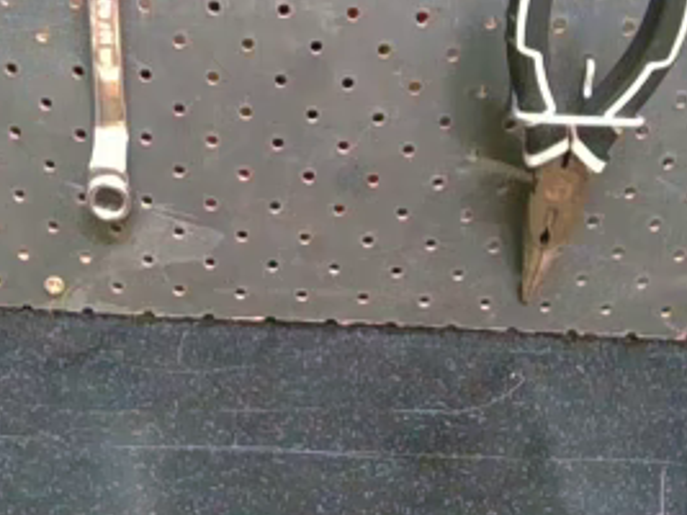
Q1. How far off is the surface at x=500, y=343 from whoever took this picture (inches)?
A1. 14

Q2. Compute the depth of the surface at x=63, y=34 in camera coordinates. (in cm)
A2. 31

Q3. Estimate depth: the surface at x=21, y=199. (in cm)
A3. 33

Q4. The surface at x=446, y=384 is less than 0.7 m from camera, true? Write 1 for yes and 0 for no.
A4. 1

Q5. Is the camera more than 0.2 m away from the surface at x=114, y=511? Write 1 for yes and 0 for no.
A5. 1

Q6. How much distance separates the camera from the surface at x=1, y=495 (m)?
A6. 0.27

